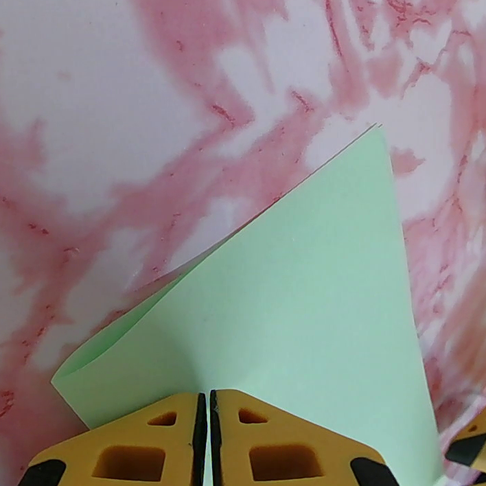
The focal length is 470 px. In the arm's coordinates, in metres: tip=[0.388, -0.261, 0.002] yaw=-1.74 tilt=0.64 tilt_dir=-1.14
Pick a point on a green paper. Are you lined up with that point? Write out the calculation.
Green paper: at (294, 314)
Spot straight below the gripper: (178, 392)
Gap right in the image ≈ 0.031 m
Gap up in the image ≈ 0.012 m
Image right, in the arm's axes = (cos(yaw), sin(yaw)) = (cos(-1.74), sin(-1.74)) = (-0.168, -0.986)
Image up, in the arm's axes = (-sin(yaw), cos(yaw)) = (0.986, -0.168)
Move = gap right × image right + gap up × image up = 0.031 × (-0.168, -0.986) + 0.012 × (0.986, -0.168) = (0.007, -0.033) m
New position = tip + move = (0.388, -0.261) + (0.007, -0.033) = (0.395, -0.294) m
Distance to move = √(0.007² + (-0.033)²) = 0.034 m
Lined up (within 0.02 m)? 0.034 ≥ 0.02, so no
